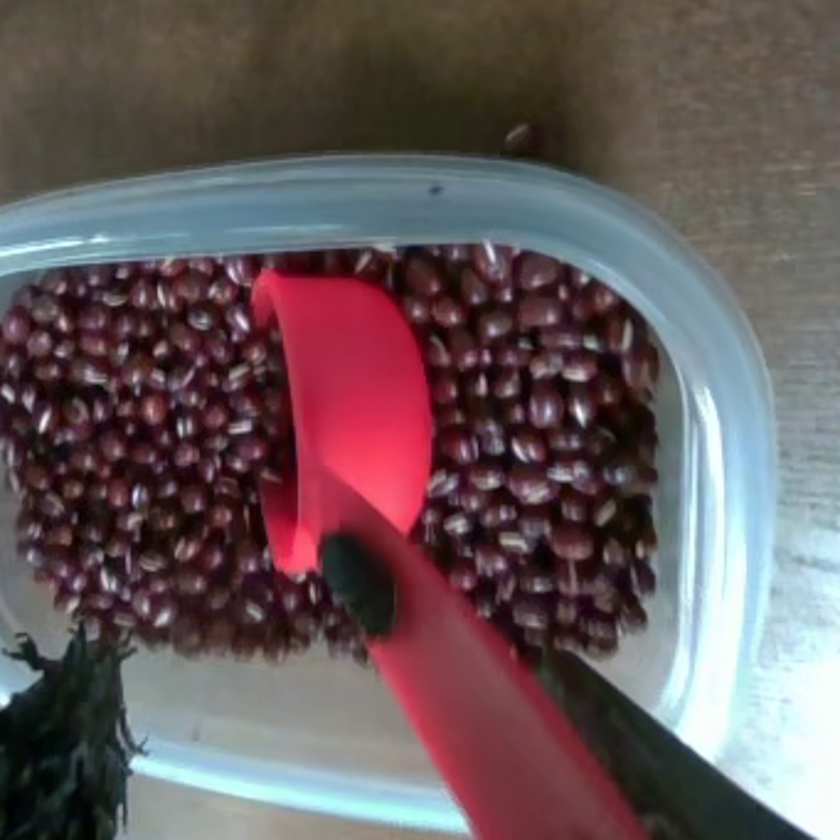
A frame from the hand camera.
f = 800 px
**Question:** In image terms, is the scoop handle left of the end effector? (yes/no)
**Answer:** No

